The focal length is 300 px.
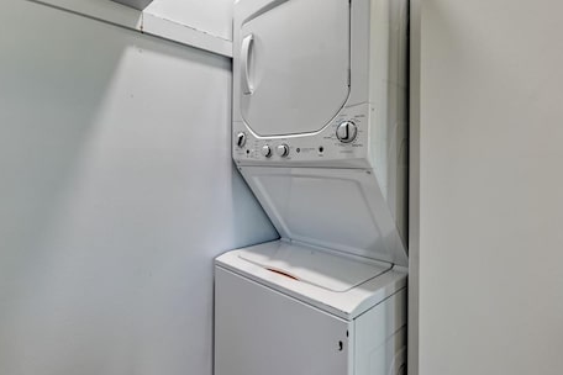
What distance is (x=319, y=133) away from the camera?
115 cm

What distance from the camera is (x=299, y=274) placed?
4.30 feet

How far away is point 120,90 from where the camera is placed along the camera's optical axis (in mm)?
1124

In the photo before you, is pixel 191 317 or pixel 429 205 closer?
pixel 429 205

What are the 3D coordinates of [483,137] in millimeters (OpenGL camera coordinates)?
(621, 164, -993)

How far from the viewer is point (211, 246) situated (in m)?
1.53

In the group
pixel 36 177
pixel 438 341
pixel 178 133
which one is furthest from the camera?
pixel 178 133

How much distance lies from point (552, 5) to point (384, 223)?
32.7 inches

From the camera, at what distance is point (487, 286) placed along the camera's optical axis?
3.39ft

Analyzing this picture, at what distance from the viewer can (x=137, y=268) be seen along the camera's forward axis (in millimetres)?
1241

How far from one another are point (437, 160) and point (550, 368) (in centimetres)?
65

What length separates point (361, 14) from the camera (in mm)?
1006

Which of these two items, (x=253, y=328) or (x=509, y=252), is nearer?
(x=509, y=252)

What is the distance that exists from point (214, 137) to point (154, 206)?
1.49 feet

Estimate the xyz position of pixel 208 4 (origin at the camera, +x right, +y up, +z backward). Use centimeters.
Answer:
(-37, 92, -138)

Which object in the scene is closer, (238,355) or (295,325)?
(295,325)

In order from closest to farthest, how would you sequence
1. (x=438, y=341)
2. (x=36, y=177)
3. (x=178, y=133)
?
(x=36, y=177) < (x=438, y=341) < (x=178, y=133)

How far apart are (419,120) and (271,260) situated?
89 centimetres

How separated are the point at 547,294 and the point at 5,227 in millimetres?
1657

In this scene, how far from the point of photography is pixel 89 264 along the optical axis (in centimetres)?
110

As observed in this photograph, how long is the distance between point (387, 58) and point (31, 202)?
1.35 m

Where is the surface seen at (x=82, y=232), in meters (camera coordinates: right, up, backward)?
(-0.77, -0.17, -1.07)

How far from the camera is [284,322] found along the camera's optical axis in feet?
4.01
